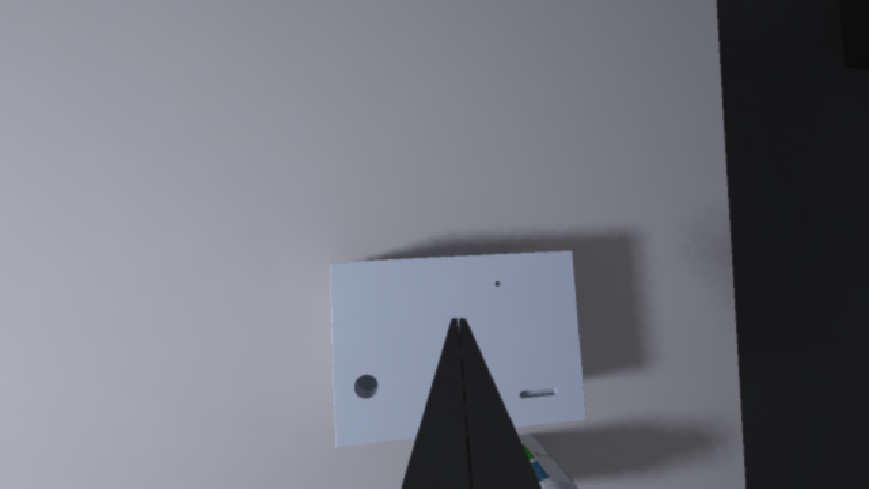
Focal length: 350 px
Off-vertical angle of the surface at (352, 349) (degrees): 90 degrees
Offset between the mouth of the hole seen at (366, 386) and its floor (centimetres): 1.8cm
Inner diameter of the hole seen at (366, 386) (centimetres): 1.7cm
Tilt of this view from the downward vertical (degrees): 8 degrees
